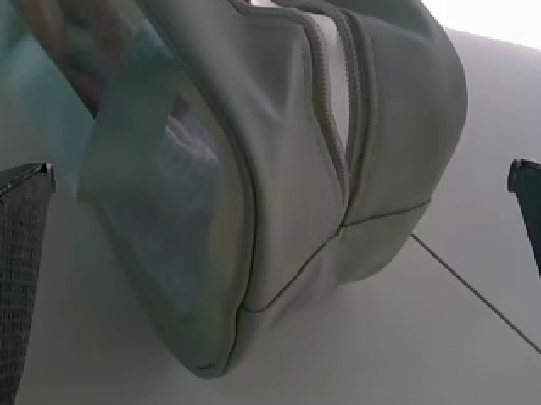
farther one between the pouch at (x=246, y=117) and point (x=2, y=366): The pouch at (x=246, y=117)
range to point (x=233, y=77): 15.3 cm
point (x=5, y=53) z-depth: 25.9 cm
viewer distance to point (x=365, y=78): 16.9 cm
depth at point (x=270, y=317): 19.0 cm
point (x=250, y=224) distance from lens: 16.5 cm
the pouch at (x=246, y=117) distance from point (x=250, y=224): 2.7 cm
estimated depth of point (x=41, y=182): 9.6 cm
